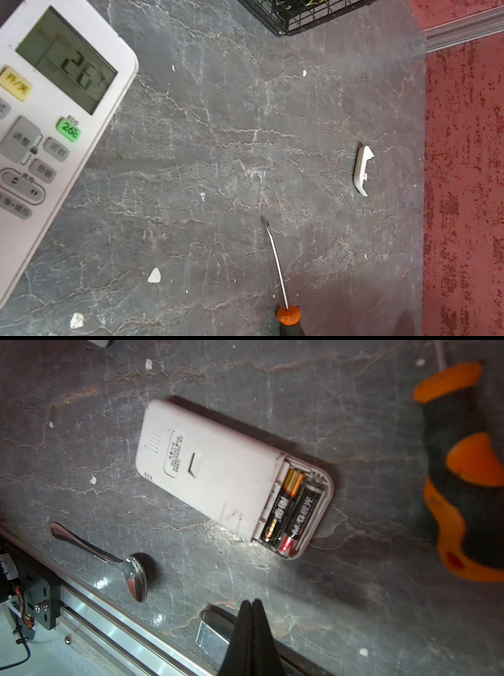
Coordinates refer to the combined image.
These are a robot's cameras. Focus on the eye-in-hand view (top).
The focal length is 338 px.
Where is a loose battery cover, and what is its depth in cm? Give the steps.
Pixel: (363, 170)
Opposite edges: (359, 192), (366, 145)
Apparent span = √((366 - 359)² + (192 - 145)²) = 48 px
Real span ≈ 5.8 cm
Distance from the camera = focal length × real span / apparent span = 338 × 5.8 / 48 = 40.8 cm
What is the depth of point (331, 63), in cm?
37.7
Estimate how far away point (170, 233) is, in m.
0.207
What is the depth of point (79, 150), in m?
0.152
